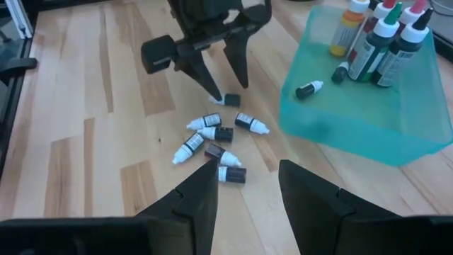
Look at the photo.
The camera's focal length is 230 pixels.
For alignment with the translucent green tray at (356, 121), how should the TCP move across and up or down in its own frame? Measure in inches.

5.2 inches right, then 1.0 inches down

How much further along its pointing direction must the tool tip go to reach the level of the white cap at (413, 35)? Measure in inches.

9.2 inches

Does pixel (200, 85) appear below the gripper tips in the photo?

No

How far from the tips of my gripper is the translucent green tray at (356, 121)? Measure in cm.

19.5 centimetres

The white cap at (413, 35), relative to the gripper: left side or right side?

Right

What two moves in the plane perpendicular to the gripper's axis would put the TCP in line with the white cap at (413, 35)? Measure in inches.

9.3 inches right, then 2.6 inches up

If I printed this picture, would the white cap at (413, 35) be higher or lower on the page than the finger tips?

Higher

